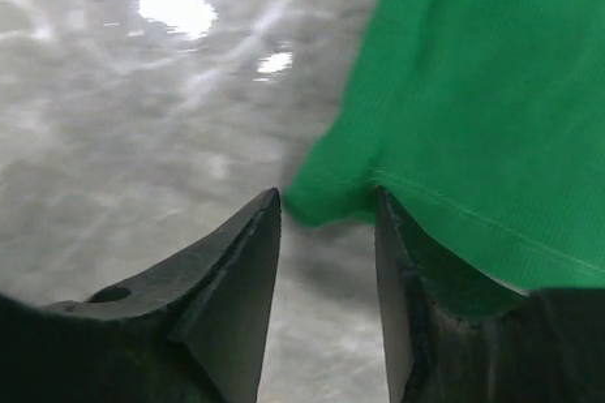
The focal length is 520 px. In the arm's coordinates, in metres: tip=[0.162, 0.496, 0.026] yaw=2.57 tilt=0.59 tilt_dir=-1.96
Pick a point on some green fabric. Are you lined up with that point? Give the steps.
Green fabric: at (546, 98)
Where the gripper would land: (329, 196)
Offset right in the image ~ 0.061 m
Offset up in the image ~ 0.031 m
Image right, in the arm's axes = (cos(yaw), sin(yaw)) = (cos(2.57), sin(2.57)) = (-0.841, 0.541)
Image up, in the arm's axes = (-sin(yaw), cos(yaw)) = (-0.541, -0.841)
Move = offset right * image right + offset up * image up = 0.061 * (-0.841, 0.541) + 0.031 * (-0.541, -0.841) = (-0.068, 0.007) m
New position = tip + move = (0.162, 0.496) + (-0.068, 0.007) = (0.094, 0.503) m
Distance to move = sqrt((-0.068)**2 + 0.007**2) = 0.068 m
Lined up (within 0.02 m)? 0.068 >= 0.02, so no
